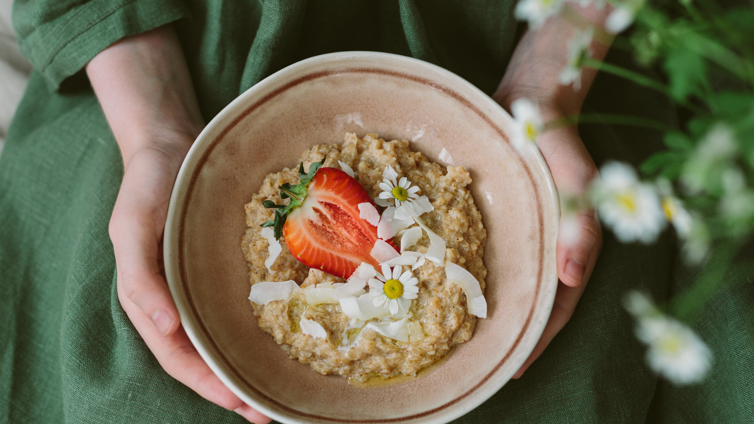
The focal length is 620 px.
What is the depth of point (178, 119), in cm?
31.3
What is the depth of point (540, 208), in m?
0.266
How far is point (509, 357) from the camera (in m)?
0.252
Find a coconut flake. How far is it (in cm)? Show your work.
Location: (467, 288)
Edge pixels: (448, 261), (486, 317)
Size in pixels = √((486 − 448)² + (317 − 261)²) = 68 px
Real size ≈ 2.9 cm
Distance from the camera = focal length × real size ÷ size in pixels = 620 × 2.9 ÷ 68 = 26.4 cm
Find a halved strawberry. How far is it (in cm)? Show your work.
Location: (325, 220)
Edge pixels: (299, 164), (355, 268)
Size in pixels = √((355 − 299)² + (268 − 164)²) = 118 px
Real size ≈ 5.1 cm
Distance from the camera = focal length × real size ÷ size in pixels = 620 × 5.1 ÷ 118 = 26.8 cm
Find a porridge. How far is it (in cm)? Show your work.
Location: (375, 260)
Edge pixels: (248, 231), (483, 287)
Size in pixels = √((483 − 248)² + (287 − 231)²) = 242 px
Real size ≈ 10.5 cm
Distance from the camera = focal length × real size ÷ size in pixels = 620 × 10.5 ÷ 242 = 26.9 cm
